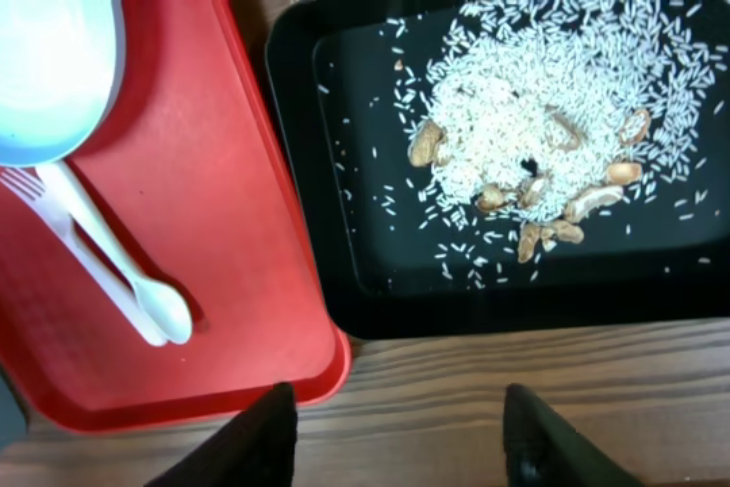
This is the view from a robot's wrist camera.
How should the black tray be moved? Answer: Keep it level and move it slowly so the loose grains don't spill.
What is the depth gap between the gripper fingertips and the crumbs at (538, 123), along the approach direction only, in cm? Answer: 17.2 cm
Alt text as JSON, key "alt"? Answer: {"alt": "A red tray with white utensils beside a black tray of scattered white grains and brown pieces on a wooden surface"}
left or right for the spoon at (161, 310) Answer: left
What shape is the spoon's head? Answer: Oval
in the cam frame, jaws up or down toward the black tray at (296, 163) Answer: up
